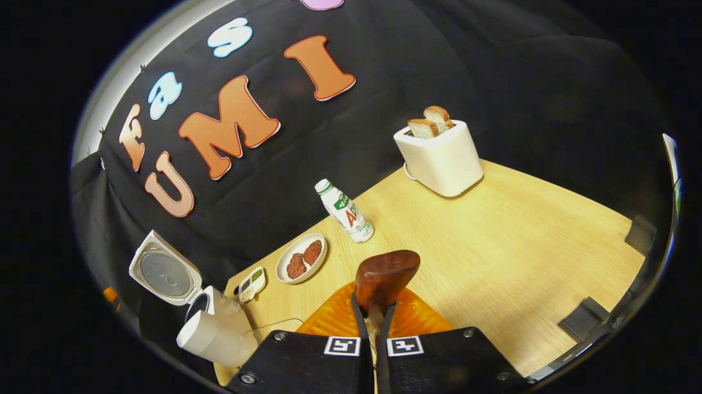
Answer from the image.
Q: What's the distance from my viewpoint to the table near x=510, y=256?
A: 23.2 cm
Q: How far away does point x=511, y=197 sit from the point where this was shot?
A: 31.5 cm
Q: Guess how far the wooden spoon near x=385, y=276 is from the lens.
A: 8.6 cm
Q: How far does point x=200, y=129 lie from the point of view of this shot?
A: 57.0 cm
